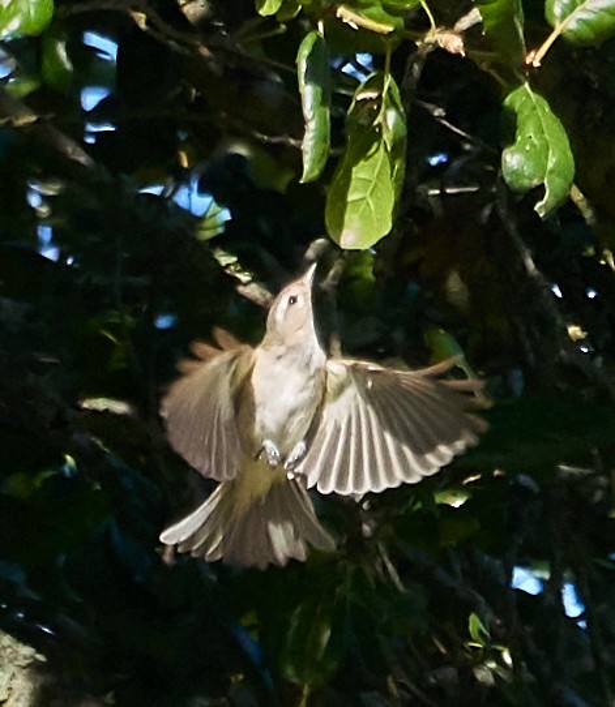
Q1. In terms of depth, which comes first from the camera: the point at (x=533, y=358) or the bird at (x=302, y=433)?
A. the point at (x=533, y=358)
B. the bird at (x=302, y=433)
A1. B

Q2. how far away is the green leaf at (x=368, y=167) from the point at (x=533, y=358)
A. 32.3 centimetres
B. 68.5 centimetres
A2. A

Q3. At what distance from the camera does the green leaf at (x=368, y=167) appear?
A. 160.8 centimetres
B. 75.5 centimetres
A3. B

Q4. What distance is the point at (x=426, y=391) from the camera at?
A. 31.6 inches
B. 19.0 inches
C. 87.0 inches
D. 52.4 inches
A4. A

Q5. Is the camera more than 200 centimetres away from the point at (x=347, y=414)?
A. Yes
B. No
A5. B

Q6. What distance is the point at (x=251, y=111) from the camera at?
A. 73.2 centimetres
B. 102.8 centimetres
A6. B

